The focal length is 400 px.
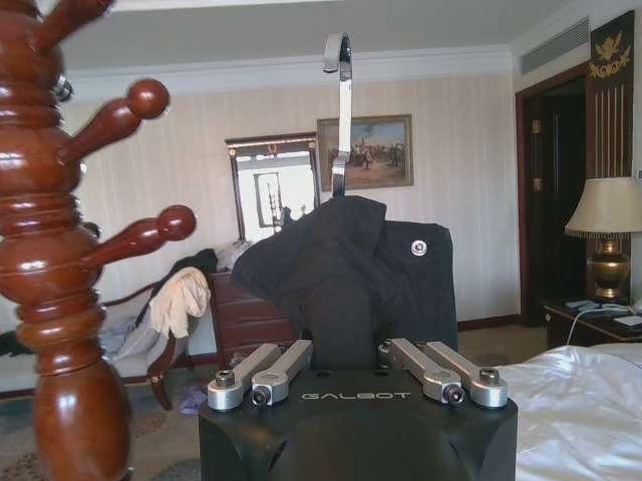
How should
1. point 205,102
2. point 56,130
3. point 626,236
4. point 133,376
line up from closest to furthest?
1. point 56,130
2. point 626,236
3. point 133,376
4. point 205,102

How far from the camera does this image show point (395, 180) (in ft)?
11.439

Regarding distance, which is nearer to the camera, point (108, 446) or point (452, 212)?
point (108, 446)

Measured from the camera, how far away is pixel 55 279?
0.341m

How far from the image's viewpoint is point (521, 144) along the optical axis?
11.382ft

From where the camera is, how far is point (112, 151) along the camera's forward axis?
127.08 inches

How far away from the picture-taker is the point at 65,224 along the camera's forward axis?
355 millimetres

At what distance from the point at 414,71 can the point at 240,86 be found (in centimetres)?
149.6

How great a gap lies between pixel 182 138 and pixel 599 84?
10.042ft

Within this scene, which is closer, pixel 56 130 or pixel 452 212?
pixel 56 130

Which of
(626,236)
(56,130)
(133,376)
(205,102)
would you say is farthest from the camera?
(205,102)

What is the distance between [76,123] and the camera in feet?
10.428

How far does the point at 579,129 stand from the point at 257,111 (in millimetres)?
2726

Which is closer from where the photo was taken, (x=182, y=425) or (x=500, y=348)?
(x=182, y=425)

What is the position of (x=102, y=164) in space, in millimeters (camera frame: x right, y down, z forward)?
(-1822, -668, 3241)

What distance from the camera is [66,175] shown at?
1.142 feet

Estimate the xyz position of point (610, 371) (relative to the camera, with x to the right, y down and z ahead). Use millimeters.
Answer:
(1050, 461, 1433)

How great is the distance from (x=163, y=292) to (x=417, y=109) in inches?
100.46

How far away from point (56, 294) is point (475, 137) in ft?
12.116

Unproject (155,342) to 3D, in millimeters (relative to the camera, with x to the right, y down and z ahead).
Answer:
(-1166, 675, 2741)

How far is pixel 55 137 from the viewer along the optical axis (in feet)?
1.109

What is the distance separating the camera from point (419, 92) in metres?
3.423

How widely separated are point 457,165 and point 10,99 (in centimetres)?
358.6
